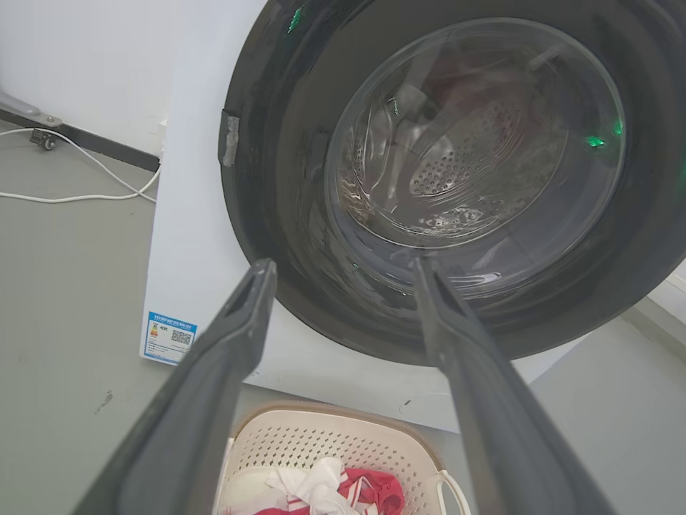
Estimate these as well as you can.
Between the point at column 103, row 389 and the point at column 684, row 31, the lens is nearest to the point at column 684, row 31.
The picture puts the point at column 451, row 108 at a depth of 35.9 centimeters.
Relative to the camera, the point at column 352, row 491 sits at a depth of 51.9 centimeters.
